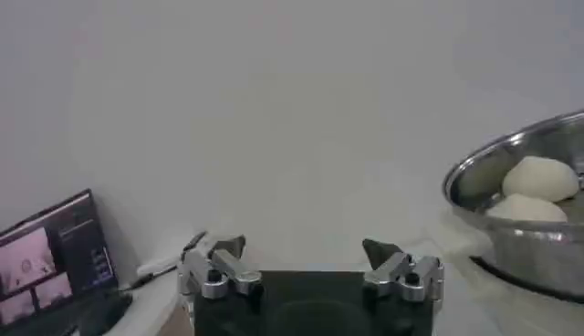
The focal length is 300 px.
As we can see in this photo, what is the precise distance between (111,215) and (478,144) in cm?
90.1

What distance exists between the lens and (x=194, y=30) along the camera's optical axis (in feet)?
2.240

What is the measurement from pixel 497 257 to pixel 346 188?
1.393 feet

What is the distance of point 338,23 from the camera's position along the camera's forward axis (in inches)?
24.99

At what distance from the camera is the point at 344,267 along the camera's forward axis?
73.1 cm

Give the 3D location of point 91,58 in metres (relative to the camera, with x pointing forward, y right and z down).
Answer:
(0.729, -0.491, -0.276)

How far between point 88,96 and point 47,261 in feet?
1.465

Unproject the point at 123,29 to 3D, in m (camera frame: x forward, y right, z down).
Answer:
(0.705, -0.399, -0.336)

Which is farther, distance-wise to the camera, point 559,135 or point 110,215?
point 110,215

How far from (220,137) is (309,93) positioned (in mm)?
236

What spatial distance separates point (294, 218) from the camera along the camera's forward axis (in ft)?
2.402

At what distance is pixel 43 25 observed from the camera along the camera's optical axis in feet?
2.384

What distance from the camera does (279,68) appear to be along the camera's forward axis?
0.673 m

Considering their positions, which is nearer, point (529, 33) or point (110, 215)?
point (529, 33)

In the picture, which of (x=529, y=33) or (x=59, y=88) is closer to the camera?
(x=529, y=33)

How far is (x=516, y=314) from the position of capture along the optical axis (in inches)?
12.13

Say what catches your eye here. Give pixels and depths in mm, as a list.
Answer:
- steamer (520, 209): 318 mm

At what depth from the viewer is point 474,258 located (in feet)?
1.080
